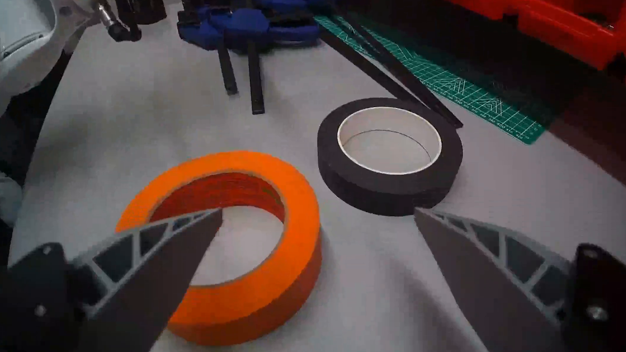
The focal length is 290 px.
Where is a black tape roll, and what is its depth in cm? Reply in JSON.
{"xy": [382, 193], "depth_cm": 18.3}
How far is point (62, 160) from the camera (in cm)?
25.2
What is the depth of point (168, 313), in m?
0.076
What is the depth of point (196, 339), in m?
0.130
